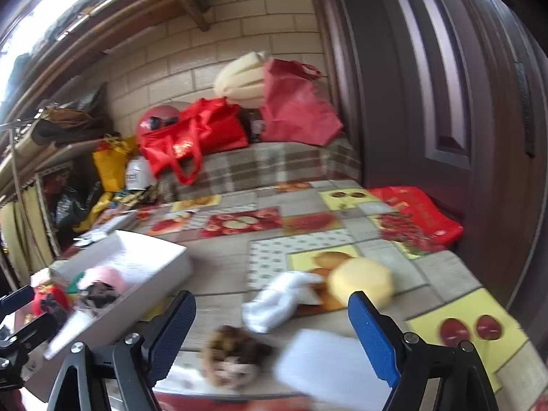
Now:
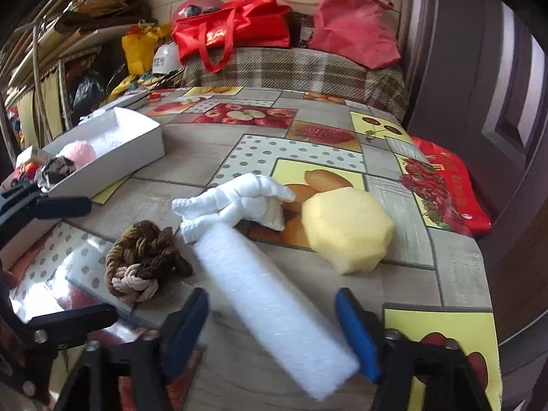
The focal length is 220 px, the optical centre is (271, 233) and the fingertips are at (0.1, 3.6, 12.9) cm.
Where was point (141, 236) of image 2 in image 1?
[226, 338]
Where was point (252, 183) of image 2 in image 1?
[296, 278]
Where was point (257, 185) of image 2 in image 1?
[300, 278]
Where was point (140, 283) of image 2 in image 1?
[246, 368]
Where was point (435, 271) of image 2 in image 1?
[428, 285]
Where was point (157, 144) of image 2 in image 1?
[185, 264]
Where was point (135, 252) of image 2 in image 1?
[226, 349]
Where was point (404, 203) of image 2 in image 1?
[389, 251]
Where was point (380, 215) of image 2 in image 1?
[379, 268]
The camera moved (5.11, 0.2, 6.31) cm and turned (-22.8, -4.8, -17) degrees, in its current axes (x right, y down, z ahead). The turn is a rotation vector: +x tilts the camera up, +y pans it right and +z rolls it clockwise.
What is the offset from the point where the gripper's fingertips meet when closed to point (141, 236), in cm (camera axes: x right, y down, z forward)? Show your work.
Match in image 1: (226, 338)
Lens distortion: too large to triangulate
Depth ≈ 13.0 cm
Right of the camera ≈ -8.7 cm
Down from the camera ≈ 0.2 cm
Offset = (right, down, depth) − fingertips = (-8.7, 0.2, 13.0) − (0.1, 3.6, 12.9) = (-8.8, -3.4, 0.1) cm
If I closed now, would that point be between the fingertips? no
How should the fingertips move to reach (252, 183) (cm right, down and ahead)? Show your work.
Match in image 1: (296, 278)
Lens distortion: small
With the camera's turn undone = (296, 278) rotated by (22.8, 4.8, 17) degrees = (313, 199)
Parallax in x = 313 − 252 = 61 px
Pixels from centre = 313 − 271 = 42 px
Depth = (focal length × move right − pixels from centre × move ahead) / parallax = (220 × 5.11 − 42 × 6.31) / 61 = (1124.2 − 265.02) / 61 = 859.18 / 61 = 14.1 cm
Right of the camera = (x − centre x) × depth / focal length = (252 − 271) × 14.1 / 220 = -1.2 cm
Down from the camera = (y − centre y) × depth / focal length = (183 − 233) × 14.1 / 220 = -3.2 cm
Offset = (right, down, depth) − fingertips = (-1.2, -3.2, 14.1) − (0.1, 3.6, 12.9) = (-1.3, -6.8, 1.2) cm
If I closed now, would that point be between the fingertips? no
